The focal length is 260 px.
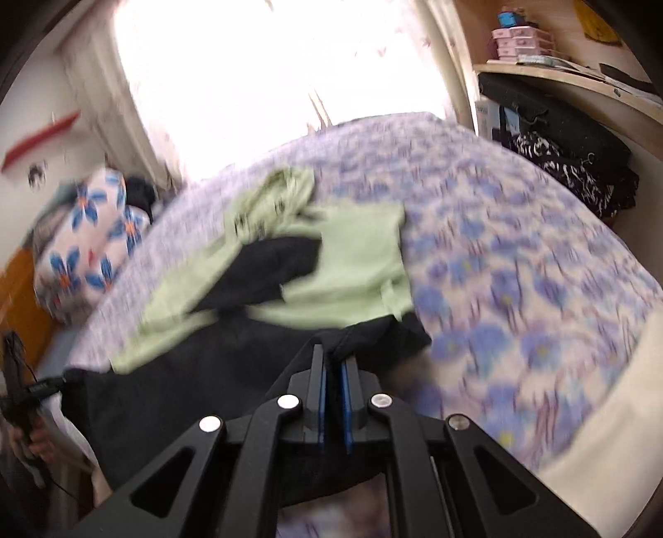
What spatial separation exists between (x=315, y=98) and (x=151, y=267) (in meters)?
1.157

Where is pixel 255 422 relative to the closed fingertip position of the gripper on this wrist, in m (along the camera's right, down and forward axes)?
(-0.024, 0.004, -0.064)

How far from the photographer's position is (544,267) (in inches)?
9.50

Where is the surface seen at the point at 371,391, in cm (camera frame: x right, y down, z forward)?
(1.4, 3.8, 8.5)

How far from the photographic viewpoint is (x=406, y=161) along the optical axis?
581 millimetres

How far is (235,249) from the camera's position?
511 mm

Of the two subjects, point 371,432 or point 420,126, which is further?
point 420,126

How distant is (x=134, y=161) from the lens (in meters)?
1.146

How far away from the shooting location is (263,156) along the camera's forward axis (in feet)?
3.683

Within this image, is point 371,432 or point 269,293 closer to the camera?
point 371,432

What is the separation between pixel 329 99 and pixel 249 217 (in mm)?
1015

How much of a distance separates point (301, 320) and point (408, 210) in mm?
283

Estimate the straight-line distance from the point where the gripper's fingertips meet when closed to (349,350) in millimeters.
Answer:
17

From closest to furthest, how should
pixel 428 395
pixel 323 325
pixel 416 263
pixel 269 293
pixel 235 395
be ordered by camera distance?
pixel 428 395, pixel 235 395, pixel 323 325, pixel 416 263, pixel 269 293

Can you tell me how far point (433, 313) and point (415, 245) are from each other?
0.131 metres

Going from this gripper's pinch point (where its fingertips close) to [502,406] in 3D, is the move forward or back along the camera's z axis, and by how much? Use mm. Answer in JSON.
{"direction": "forward", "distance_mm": 29}

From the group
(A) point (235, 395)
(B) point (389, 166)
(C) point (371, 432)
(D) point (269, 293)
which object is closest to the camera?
(C) point (371, 432)

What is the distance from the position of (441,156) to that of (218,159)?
140.6 centimetres

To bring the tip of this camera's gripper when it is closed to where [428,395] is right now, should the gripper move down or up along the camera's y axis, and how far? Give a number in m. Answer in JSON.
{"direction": "down", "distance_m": 0.064}

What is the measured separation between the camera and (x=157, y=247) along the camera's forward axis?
78.5 cm

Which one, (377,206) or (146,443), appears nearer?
(146,443)

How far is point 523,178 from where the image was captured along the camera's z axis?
374 mm

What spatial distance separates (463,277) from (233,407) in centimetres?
30.8

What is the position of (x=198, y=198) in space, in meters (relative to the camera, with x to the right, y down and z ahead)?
(-0.618, -0.403, 1.005)

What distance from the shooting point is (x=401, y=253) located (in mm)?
363

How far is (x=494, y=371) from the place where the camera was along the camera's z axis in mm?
188

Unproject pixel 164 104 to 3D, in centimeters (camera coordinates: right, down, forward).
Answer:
(-102.8, -110.5, 99.4)
